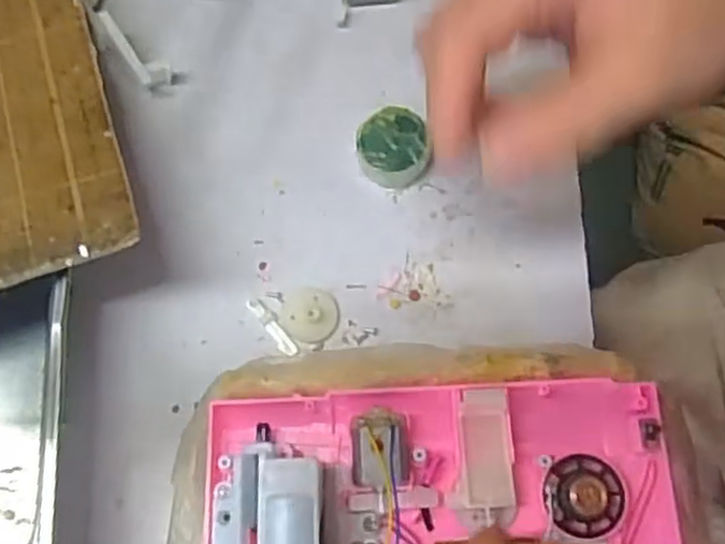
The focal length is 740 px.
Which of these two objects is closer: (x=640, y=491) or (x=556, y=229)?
(x=640, y=491)

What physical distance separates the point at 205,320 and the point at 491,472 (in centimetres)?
13.7

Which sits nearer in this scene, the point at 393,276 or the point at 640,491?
the point at 640,491

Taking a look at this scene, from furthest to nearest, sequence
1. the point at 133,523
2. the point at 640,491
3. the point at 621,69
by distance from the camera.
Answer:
the point at 133,523, the point at 640,491, the point at 621,69

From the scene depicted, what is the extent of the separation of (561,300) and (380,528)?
126 mm

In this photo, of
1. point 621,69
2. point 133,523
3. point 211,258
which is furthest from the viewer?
point 211,258

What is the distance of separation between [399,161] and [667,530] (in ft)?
0.589

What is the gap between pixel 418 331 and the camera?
1.053ft

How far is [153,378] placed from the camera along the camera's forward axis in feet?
1.036

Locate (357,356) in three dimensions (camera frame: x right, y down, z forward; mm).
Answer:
(-2, 33, 289)

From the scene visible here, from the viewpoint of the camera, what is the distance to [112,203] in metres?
0.281

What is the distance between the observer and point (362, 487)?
0.262 meters

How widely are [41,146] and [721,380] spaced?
0.323 metres

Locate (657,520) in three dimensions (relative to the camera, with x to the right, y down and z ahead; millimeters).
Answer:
(103, 87, 259)

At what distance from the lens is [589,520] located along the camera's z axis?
26.2cm

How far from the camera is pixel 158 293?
32.6 centimetres

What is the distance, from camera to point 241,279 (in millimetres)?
329

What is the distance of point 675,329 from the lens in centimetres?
37.8

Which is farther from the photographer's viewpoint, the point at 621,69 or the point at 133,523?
the point at 133,523

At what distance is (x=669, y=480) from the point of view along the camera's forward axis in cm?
26.3

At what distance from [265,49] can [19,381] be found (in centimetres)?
18.9

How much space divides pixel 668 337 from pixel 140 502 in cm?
26.3

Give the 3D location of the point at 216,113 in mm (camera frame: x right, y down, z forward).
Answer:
(-70, -76, 355)
